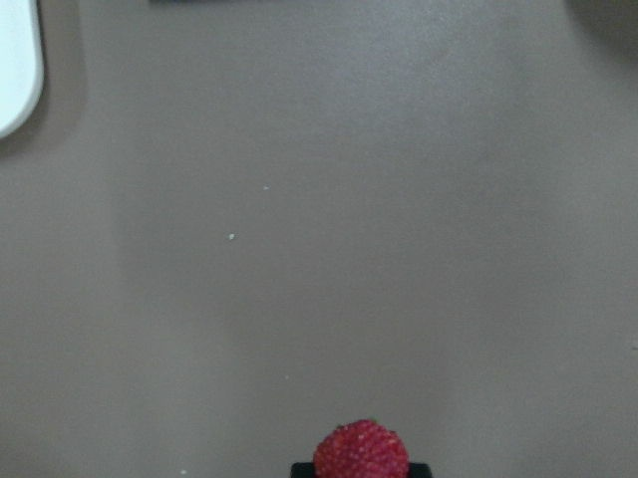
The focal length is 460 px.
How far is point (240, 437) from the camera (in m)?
0.204
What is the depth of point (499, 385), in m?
0.196
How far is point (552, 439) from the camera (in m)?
0.194
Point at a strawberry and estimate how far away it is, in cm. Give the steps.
Position in the image: (362, 448)
Edges: (316, 448), (405, 448)
Apparent size = 405 − 316 = 89 px
True size ≈ 2.2 cm
Depth = focal length × true size / apparent size = 460 × 2.2 / 89 = 11.4 cm
